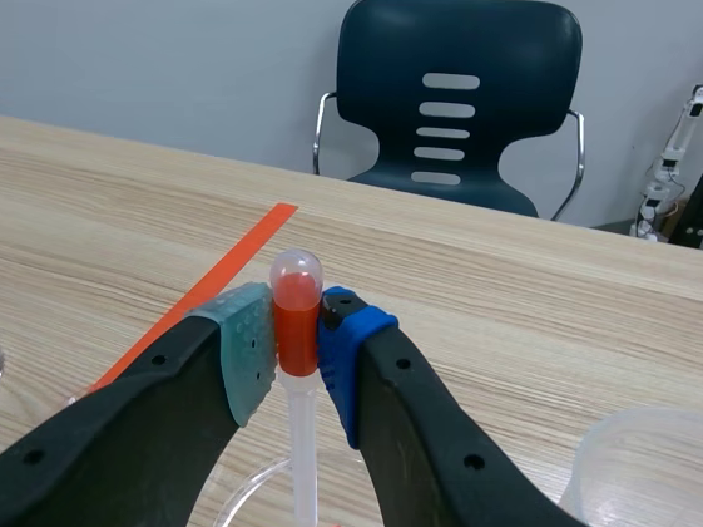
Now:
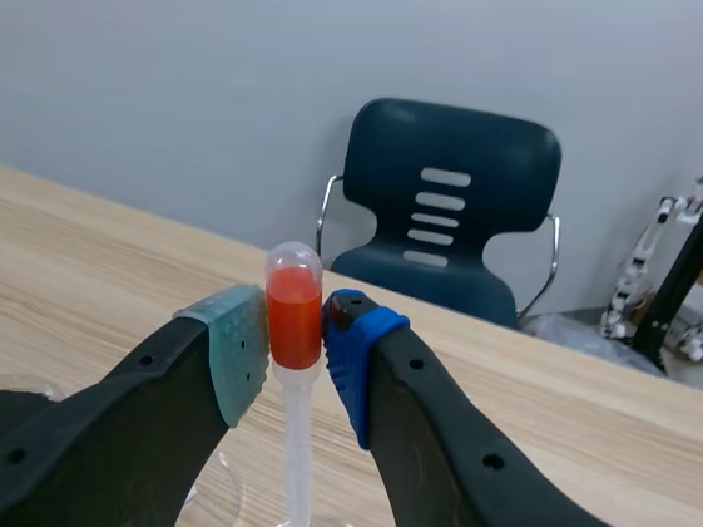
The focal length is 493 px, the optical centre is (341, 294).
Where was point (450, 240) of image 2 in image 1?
[461, 154]
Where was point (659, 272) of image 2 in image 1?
[693, 174]
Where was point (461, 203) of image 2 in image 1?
[471, 111]
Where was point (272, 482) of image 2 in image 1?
[260, 416]
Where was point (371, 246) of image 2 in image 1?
[375, 170]
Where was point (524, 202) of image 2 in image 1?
[542, 100]
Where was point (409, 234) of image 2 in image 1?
[415, 152]
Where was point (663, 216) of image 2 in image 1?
[697, 107]
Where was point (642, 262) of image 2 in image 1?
[673, 164]
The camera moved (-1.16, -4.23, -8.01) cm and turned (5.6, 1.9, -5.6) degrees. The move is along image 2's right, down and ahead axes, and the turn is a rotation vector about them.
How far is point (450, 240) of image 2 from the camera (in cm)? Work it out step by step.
In image 1: (461, 154)
Lens distortion: small
With the camera's turn undone = (461, 154) rotated by (-5.6, -1.9, 5.6) degrees = (452, 217)
Shift in y = 217 − 240 = -23 px
Pixels from centre = 217 − 294 = -77 px
Depth = (focal length × move down − pixels from centre × move ahead) / shift = (493 × (-4.23) − (-77) × (-8.01)) / (-23) = (-2085.39 − 616.77) / (-23) = -2702.16 / (-23) = 117.5 cm
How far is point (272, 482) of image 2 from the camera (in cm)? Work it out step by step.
In image 1: (260, 416)
Lens distortion: small
With the camera's turn undone = (260, 416) rotated by (-5.6, -1.9, 5.6) degrees = (226, 460)
Shift in x = 226 − 272 = -46 px
Pixels from centre = 226 − 341 = -115 px
Depth = (focal length × move right − pixels from centre × move ahead) / shift = (493 × (-1.16) − (-115) × (-8.01)) / (-46) = (-571.88 − 921.15) / (-46) = -1493.03 / (-46) = 32.5 cm
